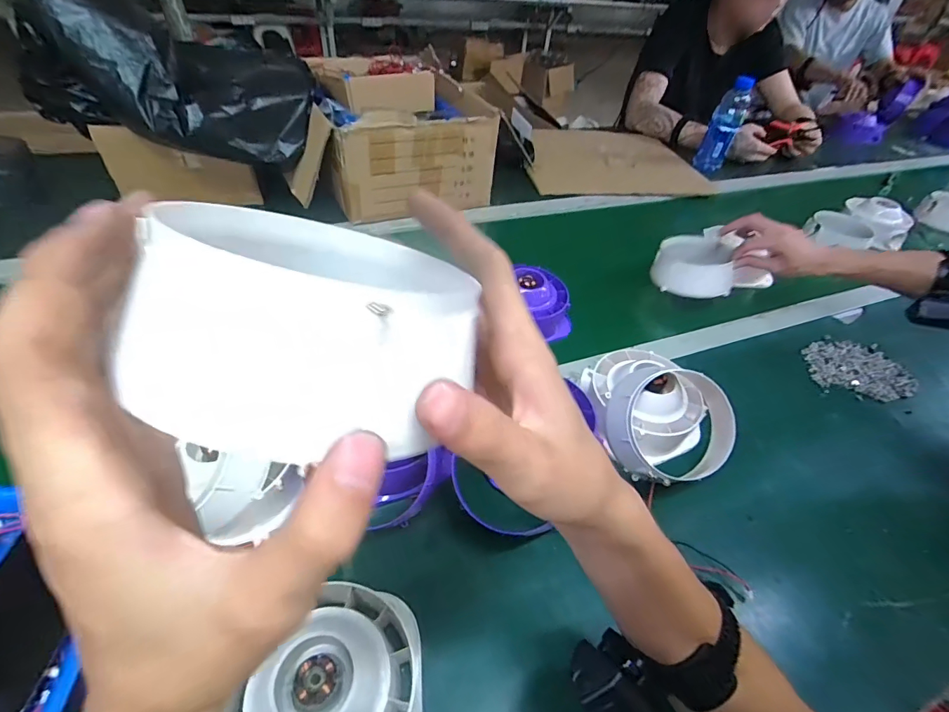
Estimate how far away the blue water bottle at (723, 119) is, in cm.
111.1
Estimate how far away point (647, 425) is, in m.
0.459
